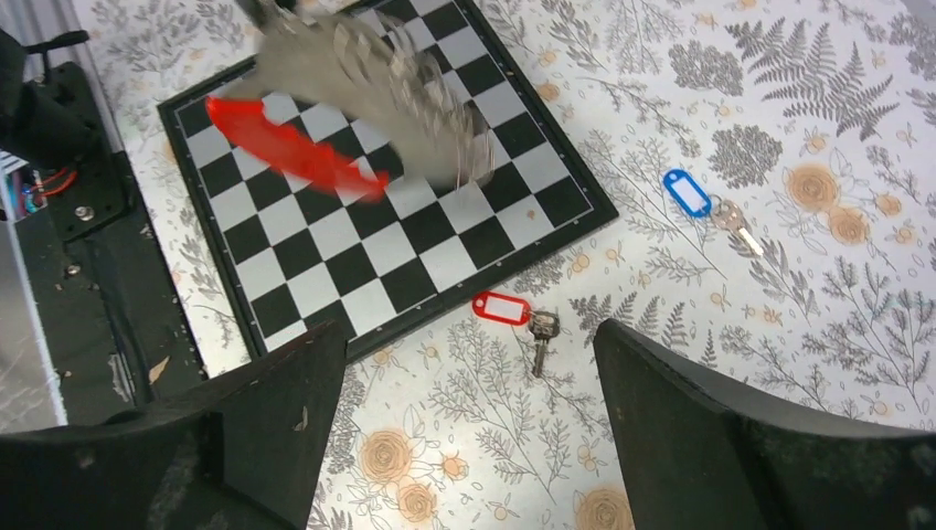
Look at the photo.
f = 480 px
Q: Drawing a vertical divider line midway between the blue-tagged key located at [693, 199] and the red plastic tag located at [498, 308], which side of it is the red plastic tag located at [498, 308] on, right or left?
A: left
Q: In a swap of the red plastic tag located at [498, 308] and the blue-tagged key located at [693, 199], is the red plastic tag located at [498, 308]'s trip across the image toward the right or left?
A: right
